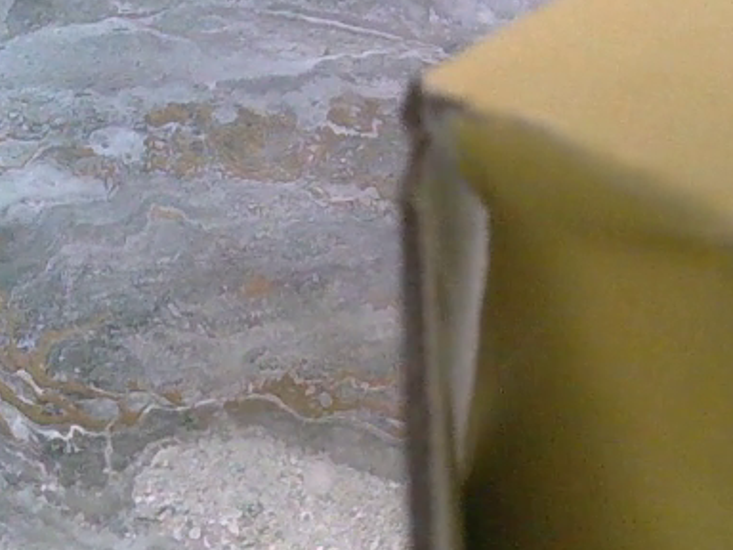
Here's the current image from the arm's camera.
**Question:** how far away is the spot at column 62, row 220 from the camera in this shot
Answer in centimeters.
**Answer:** 25.8 centimeters

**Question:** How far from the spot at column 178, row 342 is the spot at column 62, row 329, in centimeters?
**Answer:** 3.6 centimeters

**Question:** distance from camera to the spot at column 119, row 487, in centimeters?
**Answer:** 25.0 centimeters

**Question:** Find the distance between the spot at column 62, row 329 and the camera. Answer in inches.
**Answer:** 9.9 inches

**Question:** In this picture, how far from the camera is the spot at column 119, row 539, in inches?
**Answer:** 9.7 inches

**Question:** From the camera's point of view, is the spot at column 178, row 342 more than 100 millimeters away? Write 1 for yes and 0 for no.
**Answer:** 1

